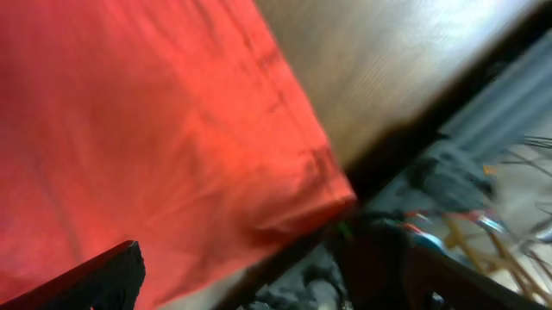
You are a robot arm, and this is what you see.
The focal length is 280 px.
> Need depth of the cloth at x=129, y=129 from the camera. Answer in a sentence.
Its depth is about 18.4 cm.
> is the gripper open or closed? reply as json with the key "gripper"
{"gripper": "open"}
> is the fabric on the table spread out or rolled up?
spread out, a bit wrinkled
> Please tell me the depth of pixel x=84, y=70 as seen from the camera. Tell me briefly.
16.0 cm from the camera.
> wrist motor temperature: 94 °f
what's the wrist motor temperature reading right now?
the wrist motor is reading 94 °f.
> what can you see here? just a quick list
red cloth, brownish tabletop, dark gripper fingers, blurry clutter
